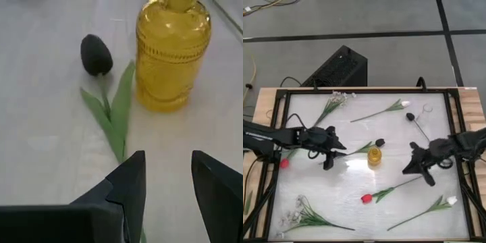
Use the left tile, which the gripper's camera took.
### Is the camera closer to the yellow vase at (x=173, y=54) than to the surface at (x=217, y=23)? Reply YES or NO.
YES

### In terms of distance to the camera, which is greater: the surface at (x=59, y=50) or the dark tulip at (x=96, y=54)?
the surface at (x=59, y=50)

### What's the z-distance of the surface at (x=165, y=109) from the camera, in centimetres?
23.9 cm

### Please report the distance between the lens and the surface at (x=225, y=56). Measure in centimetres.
29.6 cm

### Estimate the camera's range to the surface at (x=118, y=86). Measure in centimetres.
26.6 cm

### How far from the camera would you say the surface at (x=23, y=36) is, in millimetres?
312 mm

